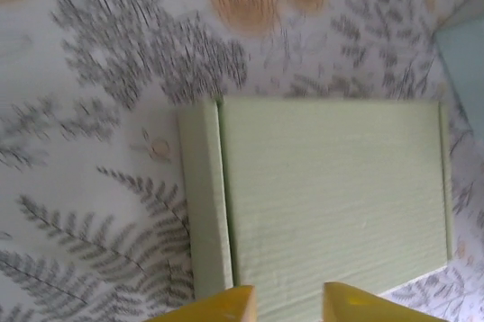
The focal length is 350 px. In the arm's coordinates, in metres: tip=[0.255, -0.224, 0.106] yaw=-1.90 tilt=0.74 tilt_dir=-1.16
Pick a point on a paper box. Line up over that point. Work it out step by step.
Paper box: pixel (313, 192)
Spot straight below the gripper: (209, 262)
Offset right in the image ≈ 0.045 m
Offset up in the image ≈ 0.027 m
Image right, in the arm's axes = (cos(yaw), sin(yaw)) = (cos(-1.90), sin(-1.90)) = (-0.323, -0.946)
Image up, in the arm's axes = (-sin(yaw), cos(yaw)) = (0.946, -0.323)
Move = offset right · image right + offset up · image up = 0.045 · (-0.323, -0.946) + 0.027 · (0.946, -0.323) = (0.011, -0.051) m
New position = tip + move = (0.255, -0.224) + (0.011, -0.051) = (0.266, -0.275) m
Distance to move = √(0.011² + (-0.051)²) = 0.052 m
Lined up to begin with (within 0.02 m)? 0.052 ≥ 0.02, so no
